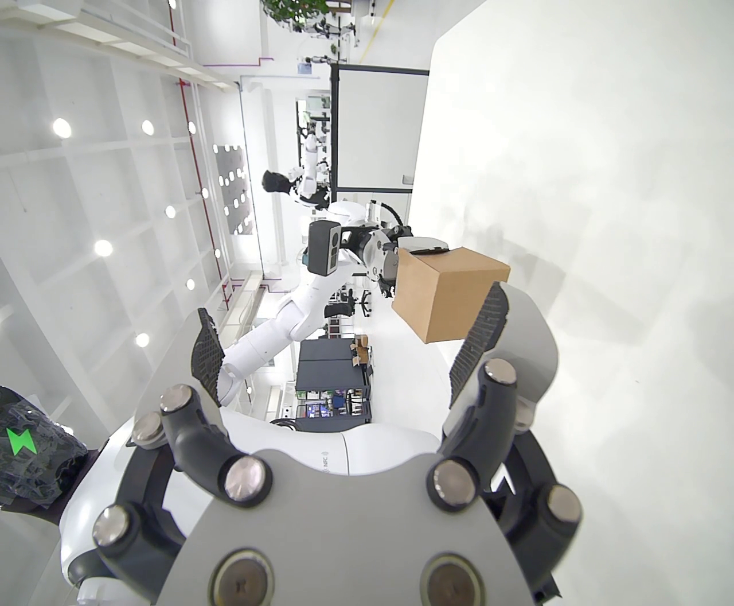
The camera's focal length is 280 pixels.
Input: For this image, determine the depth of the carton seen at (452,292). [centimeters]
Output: 26.6 cm
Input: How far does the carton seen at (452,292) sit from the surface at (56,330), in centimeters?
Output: 494.9 cm
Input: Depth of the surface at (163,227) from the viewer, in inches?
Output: 202.1 in
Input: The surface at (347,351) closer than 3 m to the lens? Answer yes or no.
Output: No
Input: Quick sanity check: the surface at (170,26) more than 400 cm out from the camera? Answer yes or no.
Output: Yes
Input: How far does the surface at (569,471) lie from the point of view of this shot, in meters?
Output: 0.253 m
